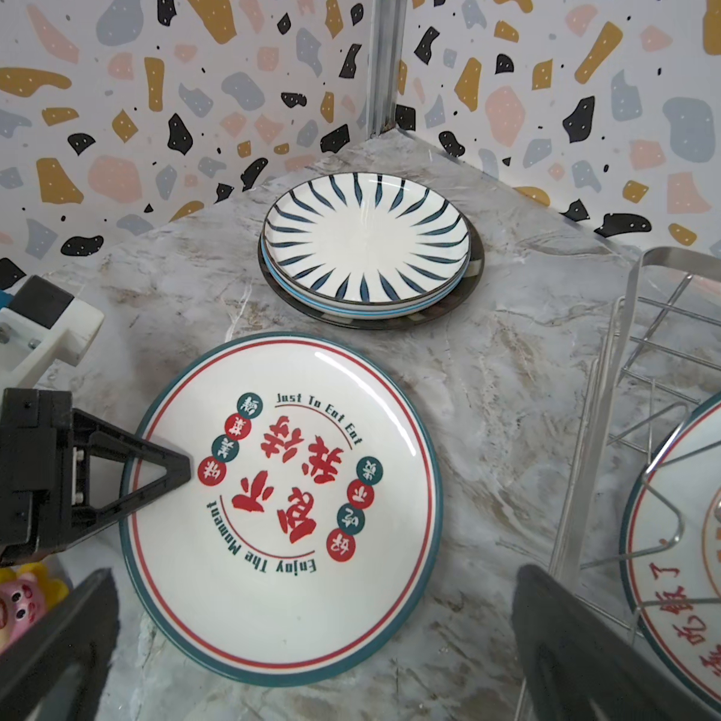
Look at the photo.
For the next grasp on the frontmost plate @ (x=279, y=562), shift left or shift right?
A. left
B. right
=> A
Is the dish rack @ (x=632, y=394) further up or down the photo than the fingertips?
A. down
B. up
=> B
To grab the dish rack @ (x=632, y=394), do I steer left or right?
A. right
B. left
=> A
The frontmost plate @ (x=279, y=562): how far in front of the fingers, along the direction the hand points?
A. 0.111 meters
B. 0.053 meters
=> A
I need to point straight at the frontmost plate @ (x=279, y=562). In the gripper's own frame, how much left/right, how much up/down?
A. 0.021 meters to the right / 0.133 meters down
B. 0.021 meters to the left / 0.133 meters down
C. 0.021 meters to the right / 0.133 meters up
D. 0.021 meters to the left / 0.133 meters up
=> B
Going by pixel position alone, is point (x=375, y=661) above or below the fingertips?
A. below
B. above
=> A
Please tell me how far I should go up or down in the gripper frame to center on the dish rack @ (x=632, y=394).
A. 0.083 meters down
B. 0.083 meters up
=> A
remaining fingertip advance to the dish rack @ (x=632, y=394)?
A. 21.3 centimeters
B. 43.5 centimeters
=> A
